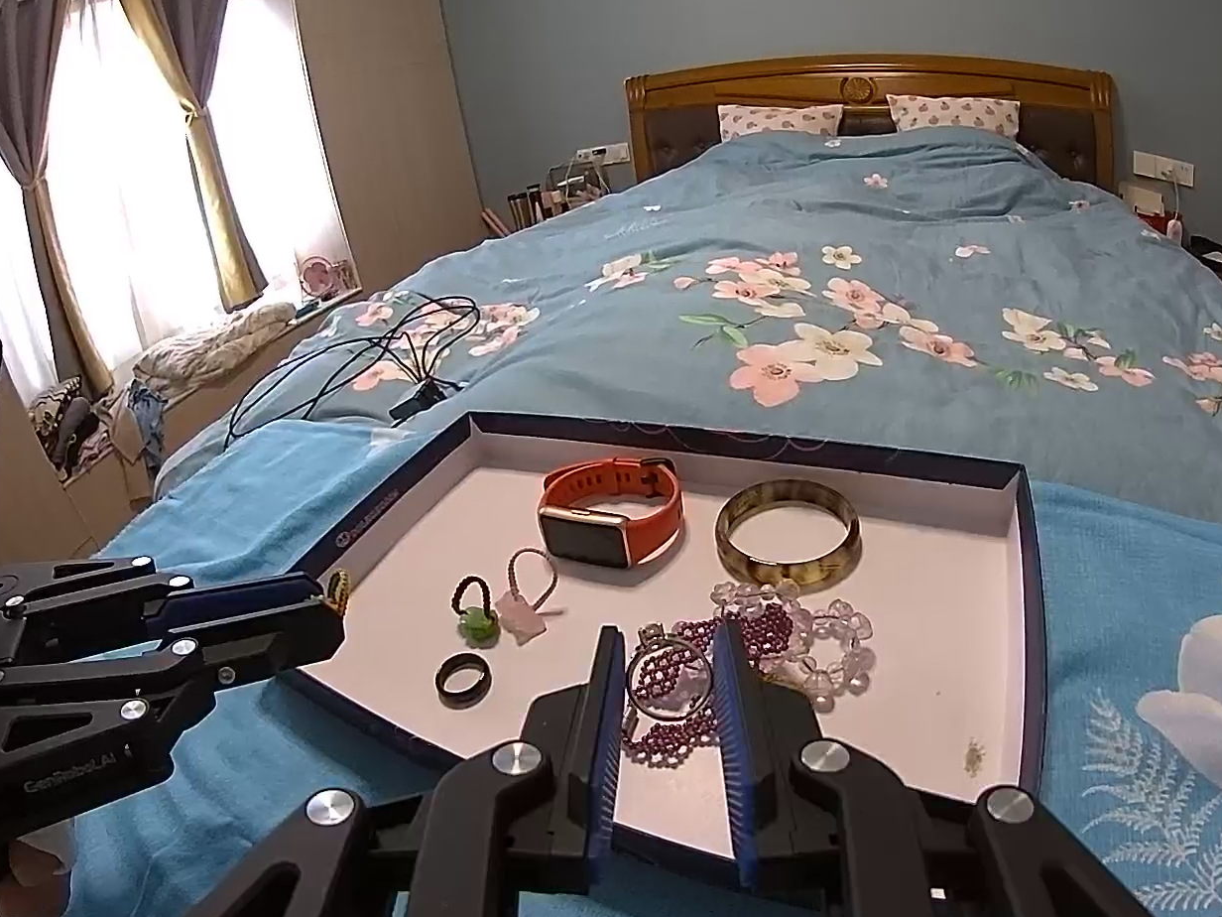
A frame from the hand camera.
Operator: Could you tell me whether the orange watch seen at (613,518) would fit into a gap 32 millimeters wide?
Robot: no
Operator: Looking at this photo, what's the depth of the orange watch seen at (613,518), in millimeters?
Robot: approx. 249 millimeters
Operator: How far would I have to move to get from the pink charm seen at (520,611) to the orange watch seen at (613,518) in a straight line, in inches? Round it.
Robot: approx. 2 inches
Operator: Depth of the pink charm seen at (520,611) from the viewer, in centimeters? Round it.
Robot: approx. 24 centimeters
